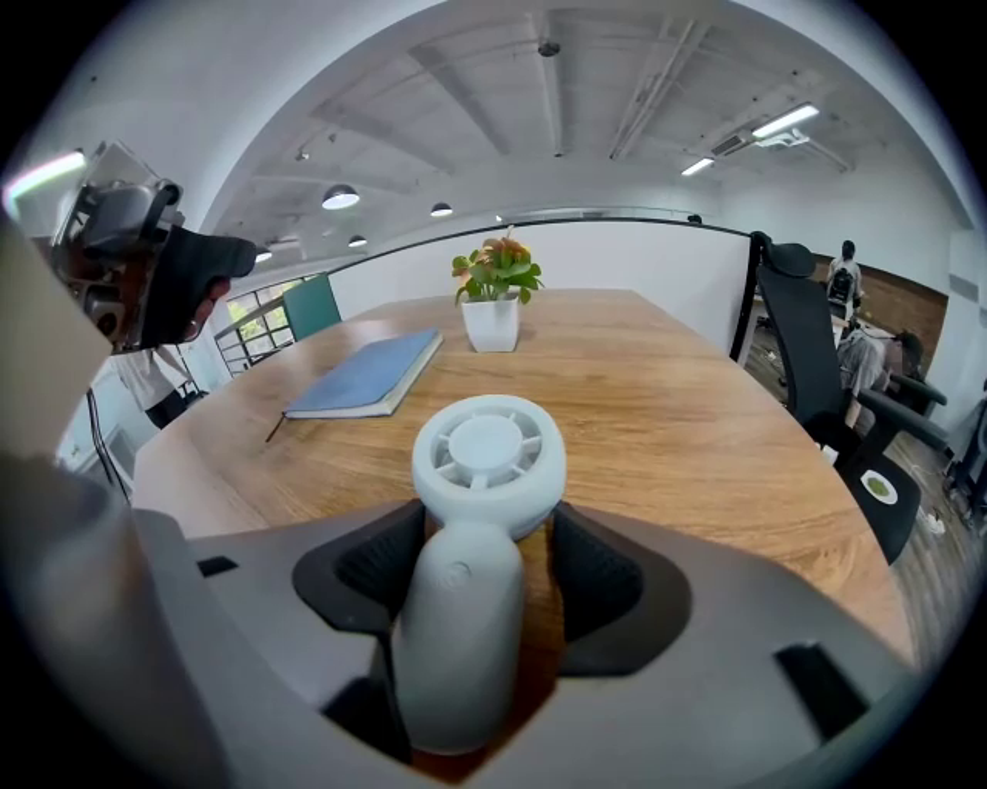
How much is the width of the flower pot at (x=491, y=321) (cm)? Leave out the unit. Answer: 6.6
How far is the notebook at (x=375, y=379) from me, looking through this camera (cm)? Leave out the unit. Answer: 24.3
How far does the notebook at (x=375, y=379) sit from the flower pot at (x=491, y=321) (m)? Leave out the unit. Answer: 0.151
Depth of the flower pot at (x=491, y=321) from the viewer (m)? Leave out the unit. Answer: 0.275
